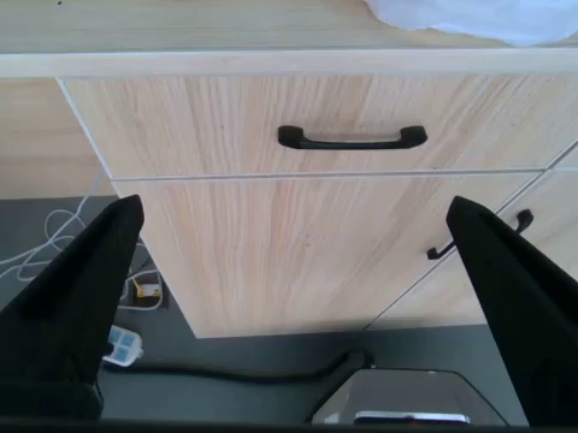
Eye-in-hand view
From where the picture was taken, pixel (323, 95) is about 31 centimetres away.
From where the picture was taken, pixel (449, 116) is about 34 centimetres away.
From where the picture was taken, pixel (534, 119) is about 36 centimetres away.
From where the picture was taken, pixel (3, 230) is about 107 centimetres away.
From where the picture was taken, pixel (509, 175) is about 44 centimetres away.
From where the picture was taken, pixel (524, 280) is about 10 centimetres away.
